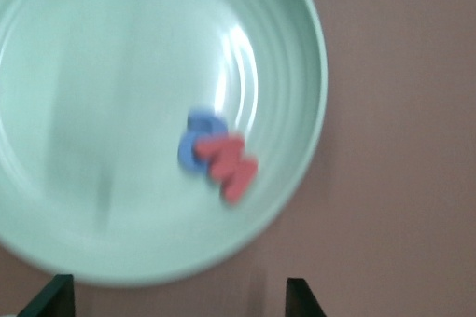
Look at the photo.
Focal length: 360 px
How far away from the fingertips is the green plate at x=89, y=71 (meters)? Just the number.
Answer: 0.127
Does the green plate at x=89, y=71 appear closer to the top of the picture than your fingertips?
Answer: yes
